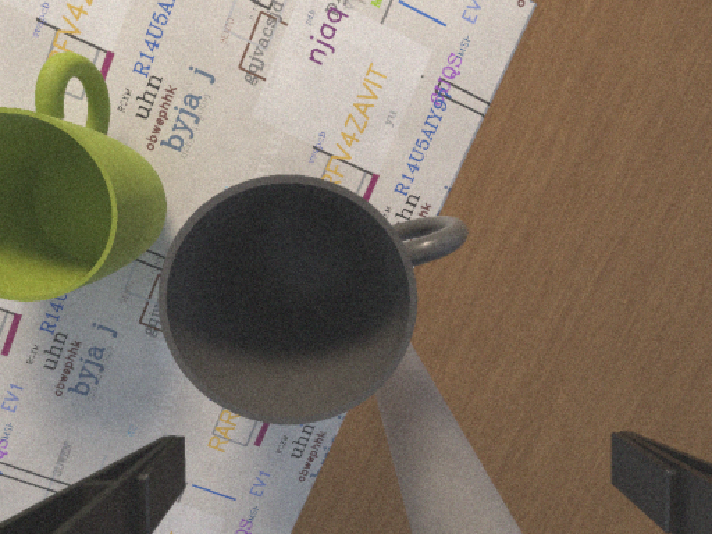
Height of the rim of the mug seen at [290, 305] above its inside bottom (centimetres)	11.0
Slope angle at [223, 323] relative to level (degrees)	87
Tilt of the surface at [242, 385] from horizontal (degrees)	89
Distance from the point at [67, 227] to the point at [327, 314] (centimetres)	14.9
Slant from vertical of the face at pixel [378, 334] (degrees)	2
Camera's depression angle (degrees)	80
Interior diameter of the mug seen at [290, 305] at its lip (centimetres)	8.0
